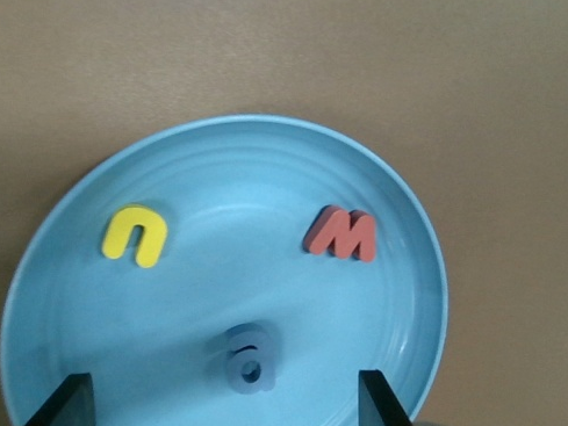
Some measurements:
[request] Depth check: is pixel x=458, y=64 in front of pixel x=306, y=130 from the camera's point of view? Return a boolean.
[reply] False
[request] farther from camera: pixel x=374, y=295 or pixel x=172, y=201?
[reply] pixel x=374, y=295
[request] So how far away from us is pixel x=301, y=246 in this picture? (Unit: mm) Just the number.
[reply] 218
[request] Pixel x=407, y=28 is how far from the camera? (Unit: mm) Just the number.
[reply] 221
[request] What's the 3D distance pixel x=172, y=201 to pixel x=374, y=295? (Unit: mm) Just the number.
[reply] 112
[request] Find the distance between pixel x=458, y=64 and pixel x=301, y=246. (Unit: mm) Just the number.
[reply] 123
